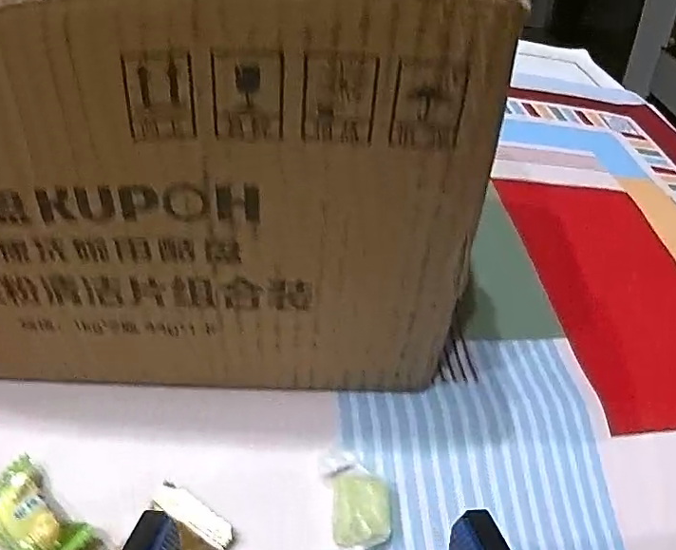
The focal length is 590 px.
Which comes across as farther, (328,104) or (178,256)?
(178,256)

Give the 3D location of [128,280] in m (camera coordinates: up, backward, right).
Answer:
(-0.001, -0.173, -0.064)

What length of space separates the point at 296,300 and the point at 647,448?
0.499 feet

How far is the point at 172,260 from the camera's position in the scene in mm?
168

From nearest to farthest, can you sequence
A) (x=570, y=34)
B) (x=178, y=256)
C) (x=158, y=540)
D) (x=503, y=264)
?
(x=158, y=540) < (x=178, y=256) < (x=503, y=264) < (x=570, y=34)

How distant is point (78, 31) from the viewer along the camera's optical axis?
11.9 centimetres

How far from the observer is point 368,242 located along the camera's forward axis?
0.166m

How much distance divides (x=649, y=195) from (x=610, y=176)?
30mm

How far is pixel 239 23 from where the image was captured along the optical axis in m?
0.121

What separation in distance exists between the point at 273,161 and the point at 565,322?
0.170 meters

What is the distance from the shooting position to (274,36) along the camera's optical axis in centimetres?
12.4

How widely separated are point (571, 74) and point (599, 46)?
258.3 cm

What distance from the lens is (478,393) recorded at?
0.220 meters

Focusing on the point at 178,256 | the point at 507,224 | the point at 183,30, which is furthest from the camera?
the point at 507,224

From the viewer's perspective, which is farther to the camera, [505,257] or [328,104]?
[505,257]

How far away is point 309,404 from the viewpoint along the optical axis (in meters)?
0.213

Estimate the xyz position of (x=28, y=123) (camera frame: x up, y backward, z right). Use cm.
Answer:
(4.2, -13.4, -7.8)

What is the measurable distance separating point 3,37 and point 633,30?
283.5cm

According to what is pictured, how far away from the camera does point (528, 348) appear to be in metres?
0.243

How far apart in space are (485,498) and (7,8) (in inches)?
8.06

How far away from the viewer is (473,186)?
154mm

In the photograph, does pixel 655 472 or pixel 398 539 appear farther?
pixel 655 472

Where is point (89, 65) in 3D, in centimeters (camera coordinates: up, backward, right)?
(5.2, -12.5, -5.8)
